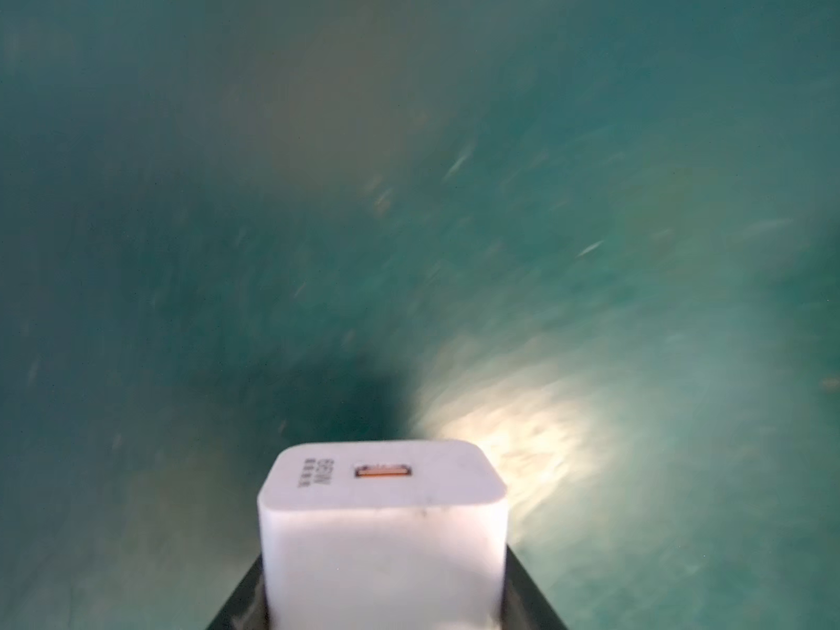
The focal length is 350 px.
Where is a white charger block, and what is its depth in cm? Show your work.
Pixel: (385, 519)
Edge pixels: (261, 534), (506, 534)
Size in pixels = 506 - 261 = 245 px
Real size ≈ 4.7 cm
Distance from the camera = focal length * real size / size in pixels = 350 * 4.7 / 245 = 6.7 cm
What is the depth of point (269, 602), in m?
0.071
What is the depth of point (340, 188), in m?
0.111
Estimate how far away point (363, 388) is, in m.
0.116
